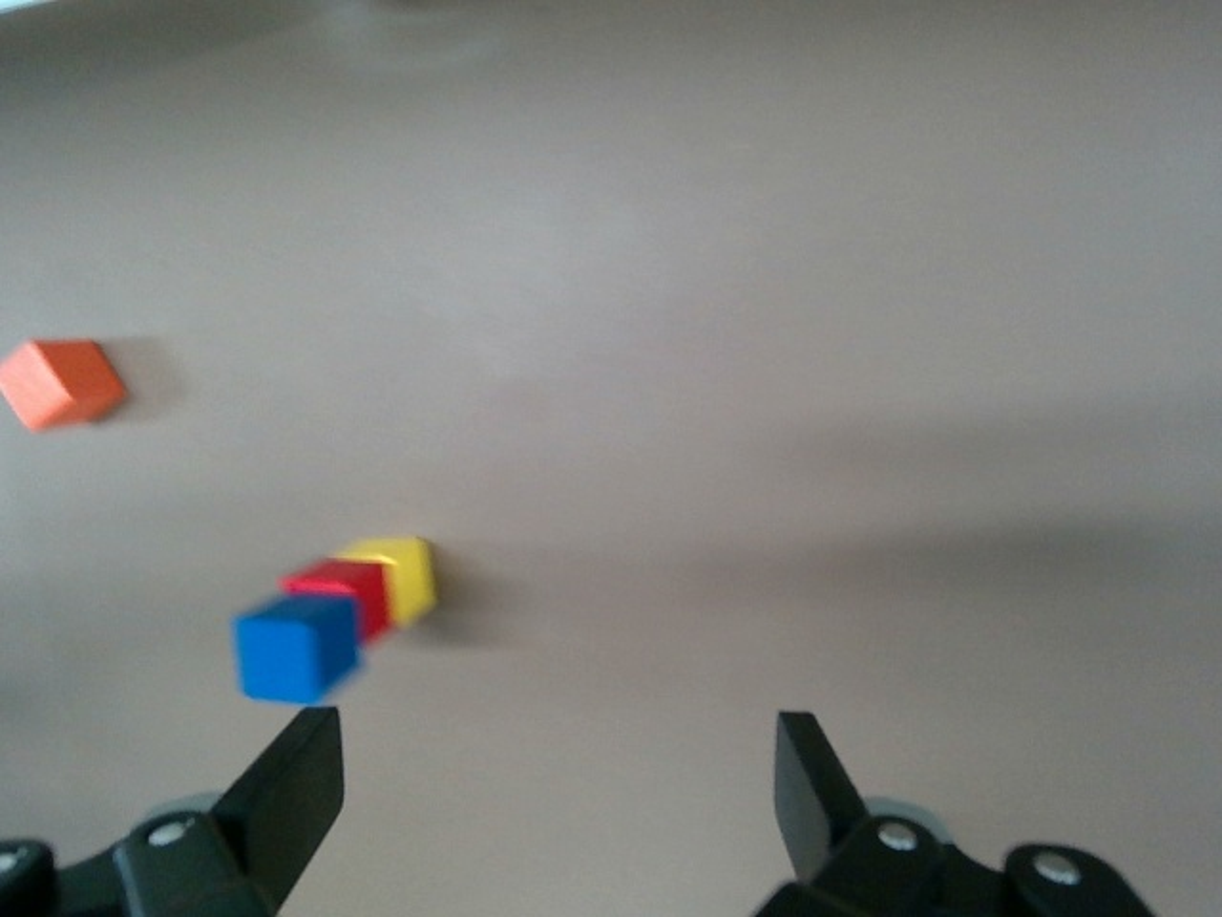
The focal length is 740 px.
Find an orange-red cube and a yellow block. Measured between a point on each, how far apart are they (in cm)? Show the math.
Orange-red cube: pixel (58, 383), depth ≈ 52.6 cm
Yellow block: pixel (405, 558), depth ≈ 51.6 cm
Offset in the image plane ≈ 28.3 cm
Depth offset = 52.6 - 51.6 = 1.0 cm
Distance = sqrt(offset in the image plane^2 + depth offset^2) = sqrt(28.3^2 + 1.0^2) = 28.3 cm
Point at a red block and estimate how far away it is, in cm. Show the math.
Location: (333, 577)
Edges: (313, 565), (389, 616)
Size in pixels = sqrt((389 - 313)^2 + (616 - 565)^2) = 92 px
Real size ≈ 6.1 cm
Depth = focal length * real size / size in pixels = 740 * 6.1 / 92 = 49.1 cm
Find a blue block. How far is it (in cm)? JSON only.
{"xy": [298, 640], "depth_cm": 40.4}
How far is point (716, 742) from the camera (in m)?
0.524
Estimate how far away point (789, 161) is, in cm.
44.5
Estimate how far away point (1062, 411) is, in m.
0.439
